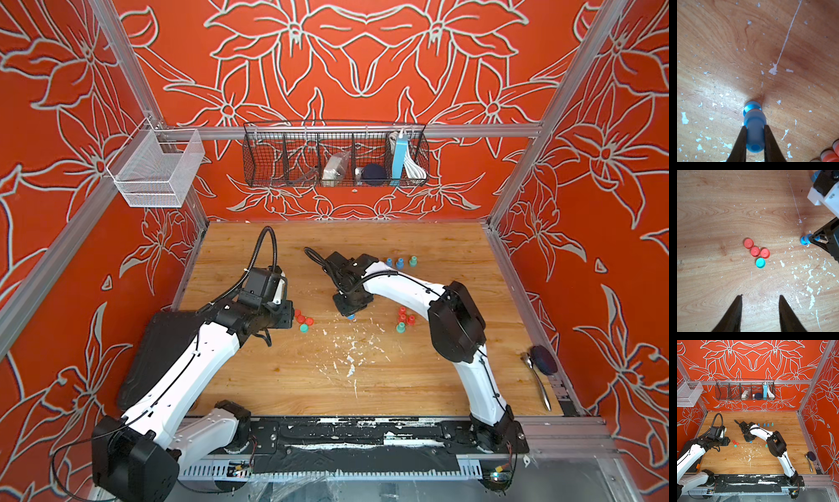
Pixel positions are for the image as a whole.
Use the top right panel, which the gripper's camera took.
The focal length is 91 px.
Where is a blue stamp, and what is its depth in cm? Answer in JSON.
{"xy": [754, 134], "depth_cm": 8.2}
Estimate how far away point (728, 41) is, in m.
0.104
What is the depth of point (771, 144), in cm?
6.8
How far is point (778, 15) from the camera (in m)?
0.099
